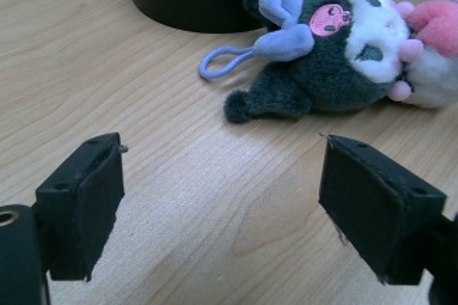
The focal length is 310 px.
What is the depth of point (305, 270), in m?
0.12
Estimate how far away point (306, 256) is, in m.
0.12
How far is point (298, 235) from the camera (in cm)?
13.1
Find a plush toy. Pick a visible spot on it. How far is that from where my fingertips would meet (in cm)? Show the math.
Where the fingertips would meet: pixel (218, 156), depth ~ 11.4 cm
Plush toy: pixel (336, 44), depth ~ 14.5 cm
Forward = object depth - fingertip depth = 14.5 - 11.4 = 3.1 cm
Right of the fingertips ~ 5.9 cm
Down from the fingertips ~ -5.2 cm
Straight-line distance = sqrt(forward**2 + right**2 + down**2) = sqrt(3.1**2 + 5.9**2 + (-5.2)**2) = 8.5 cm
